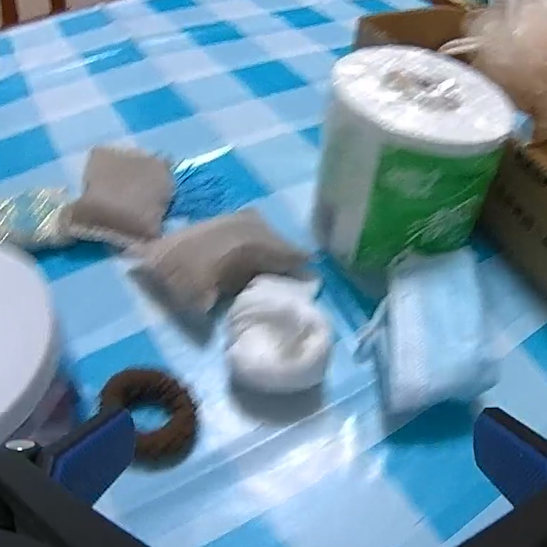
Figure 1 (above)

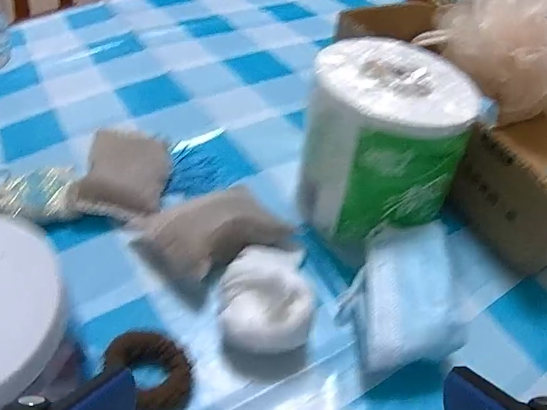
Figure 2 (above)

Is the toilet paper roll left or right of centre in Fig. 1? right
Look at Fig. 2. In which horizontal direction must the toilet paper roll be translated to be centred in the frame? left
